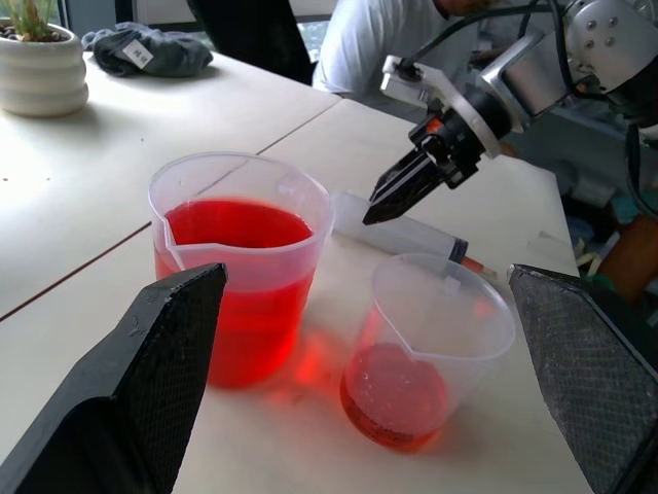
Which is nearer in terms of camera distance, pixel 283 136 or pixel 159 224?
pixel 159 224

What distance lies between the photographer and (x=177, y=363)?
0.232ft

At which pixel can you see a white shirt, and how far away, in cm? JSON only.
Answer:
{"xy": [380, 42], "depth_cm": 88.5}

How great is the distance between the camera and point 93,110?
1.522ft

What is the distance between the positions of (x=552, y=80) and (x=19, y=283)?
387 mm

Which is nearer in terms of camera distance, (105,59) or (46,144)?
(46,144)

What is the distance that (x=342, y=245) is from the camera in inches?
14.32

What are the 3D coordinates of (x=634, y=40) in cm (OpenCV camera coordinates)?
(19.7, -13.5, 25.7)

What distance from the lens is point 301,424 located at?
230mm

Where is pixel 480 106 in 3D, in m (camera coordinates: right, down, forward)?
(0.114, -0.107, 0.301)

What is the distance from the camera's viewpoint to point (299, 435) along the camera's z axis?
224mm

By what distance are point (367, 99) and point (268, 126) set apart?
495 mm

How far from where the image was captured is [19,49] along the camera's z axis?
0.379 meters

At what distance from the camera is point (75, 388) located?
0.188 feet

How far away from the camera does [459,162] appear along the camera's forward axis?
1.035 feet

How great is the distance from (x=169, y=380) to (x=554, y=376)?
7.4 centimetres

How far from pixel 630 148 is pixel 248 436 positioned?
0.328 meters

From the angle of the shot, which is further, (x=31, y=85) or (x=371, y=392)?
(x=31, y=85)
